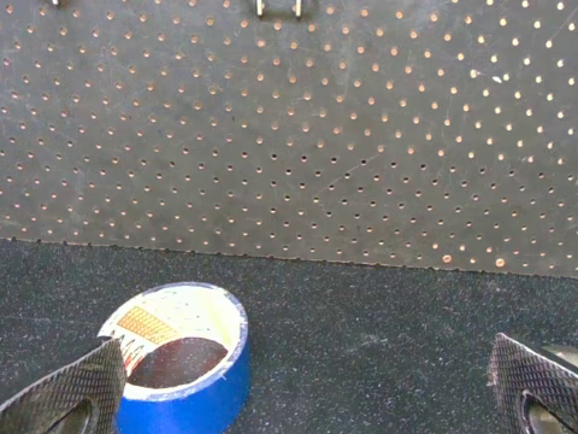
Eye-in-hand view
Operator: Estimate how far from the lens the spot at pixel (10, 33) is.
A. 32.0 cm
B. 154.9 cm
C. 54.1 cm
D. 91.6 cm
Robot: A
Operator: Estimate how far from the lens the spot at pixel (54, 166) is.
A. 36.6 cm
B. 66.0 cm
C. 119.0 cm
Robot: A
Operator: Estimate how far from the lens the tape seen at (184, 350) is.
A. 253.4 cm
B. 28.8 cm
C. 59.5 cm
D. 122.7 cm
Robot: B
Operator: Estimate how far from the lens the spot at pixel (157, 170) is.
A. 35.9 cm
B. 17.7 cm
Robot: A
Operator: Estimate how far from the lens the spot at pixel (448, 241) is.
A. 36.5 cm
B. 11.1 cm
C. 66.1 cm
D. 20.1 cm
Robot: A
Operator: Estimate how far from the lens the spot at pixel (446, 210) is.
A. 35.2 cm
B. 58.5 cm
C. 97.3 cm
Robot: A
